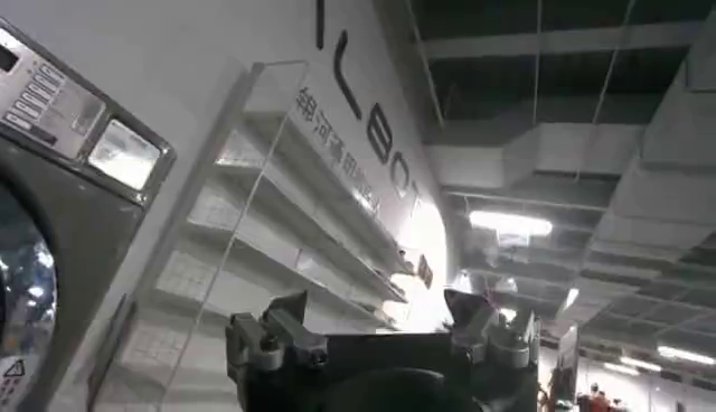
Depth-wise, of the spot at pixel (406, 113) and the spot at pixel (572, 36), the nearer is the spot at pixel (572, 36).
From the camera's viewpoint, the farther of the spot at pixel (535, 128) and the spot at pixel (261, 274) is the spot at pixel (535, 128).
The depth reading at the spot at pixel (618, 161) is 4.75 metres.
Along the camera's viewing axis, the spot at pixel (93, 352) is 1.45 metres out.
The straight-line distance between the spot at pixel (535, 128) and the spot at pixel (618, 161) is 1.24 metres.
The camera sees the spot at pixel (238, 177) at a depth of 1.78 metres.
